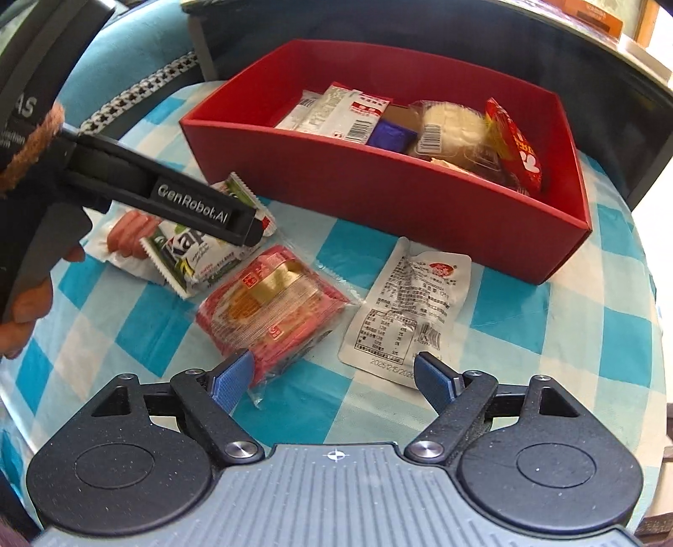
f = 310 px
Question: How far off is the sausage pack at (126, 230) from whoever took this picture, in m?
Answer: 0.213 m.

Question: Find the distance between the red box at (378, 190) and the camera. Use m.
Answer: 0.183 m.

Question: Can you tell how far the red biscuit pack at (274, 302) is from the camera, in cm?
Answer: 16.7 cm.

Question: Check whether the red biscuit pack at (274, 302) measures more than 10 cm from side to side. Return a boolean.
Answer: False

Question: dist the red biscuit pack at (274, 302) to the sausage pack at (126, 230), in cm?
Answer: 15.4 cm.

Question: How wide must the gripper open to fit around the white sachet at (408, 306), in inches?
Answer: 2.2 in.

